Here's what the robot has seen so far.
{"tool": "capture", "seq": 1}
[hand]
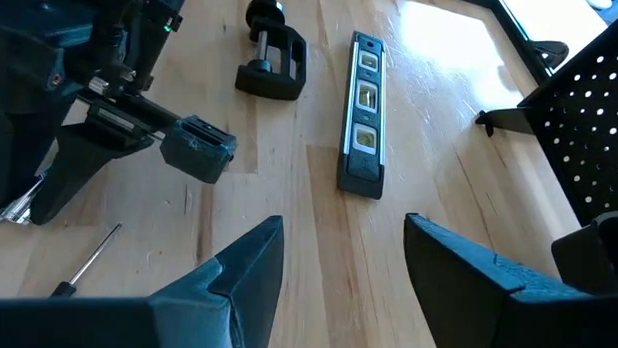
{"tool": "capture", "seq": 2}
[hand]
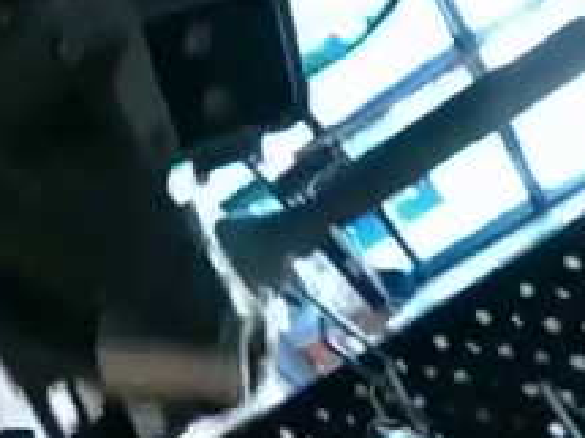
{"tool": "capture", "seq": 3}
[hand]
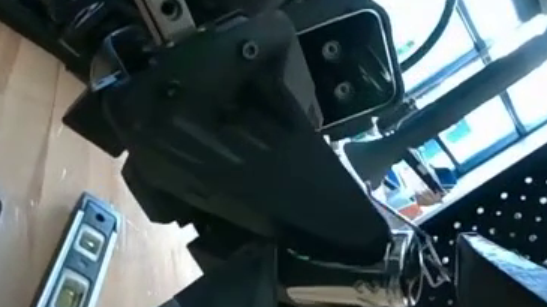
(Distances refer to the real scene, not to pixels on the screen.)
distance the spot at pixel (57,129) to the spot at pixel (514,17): 407 centimeters
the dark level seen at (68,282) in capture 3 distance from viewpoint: 38 centimeters
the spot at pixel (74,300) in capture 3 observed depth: 38 centimeters
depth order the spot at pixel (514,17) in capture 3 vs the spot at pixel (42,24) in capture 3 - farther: The spot at pixel (514,17) in capture 3
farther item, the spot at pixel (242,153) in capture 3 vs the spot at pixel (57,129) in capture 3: The spot at pixel (57,129) in capture 3
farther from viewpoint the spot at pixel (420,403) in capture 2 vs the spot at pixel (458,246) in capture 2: The spot at pixel (458,246) in capture 2
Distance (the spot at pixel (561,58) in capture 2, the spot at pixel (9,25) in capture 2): 204 centimeters
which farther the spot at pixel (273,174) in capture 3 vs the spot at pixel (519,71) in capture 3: The spot at pixel (519,71) in capture 3
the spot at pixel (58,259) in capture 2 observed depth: 15 centimeters
